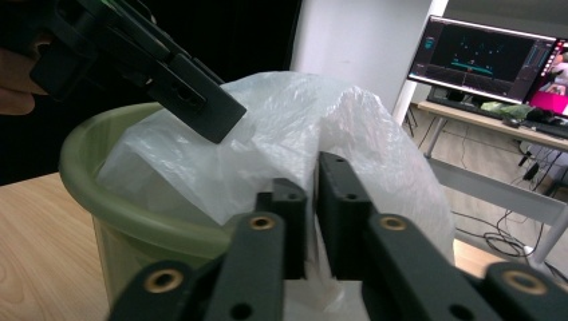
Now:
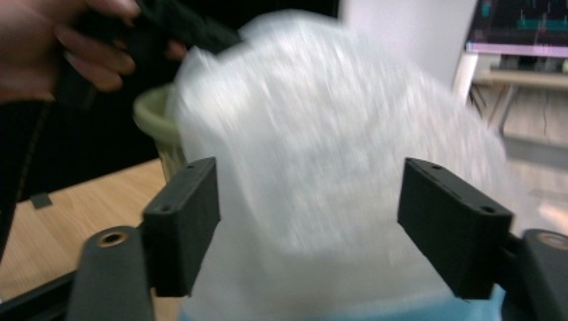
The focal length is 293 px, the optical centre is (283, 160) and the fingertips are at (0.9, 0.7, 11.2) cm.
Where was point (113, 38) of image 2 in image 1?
[32, 44]
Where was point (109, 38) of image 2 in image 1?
[26, 42]
